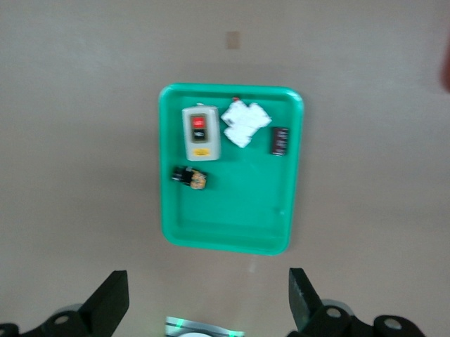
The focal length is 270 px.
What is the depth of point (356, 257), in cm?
56.6
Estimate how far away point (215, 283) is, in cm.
63.1
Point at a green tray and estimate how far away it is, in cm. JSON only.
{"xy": [241, 213], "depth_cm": 57.3}
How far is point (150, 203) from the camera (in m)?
0.599
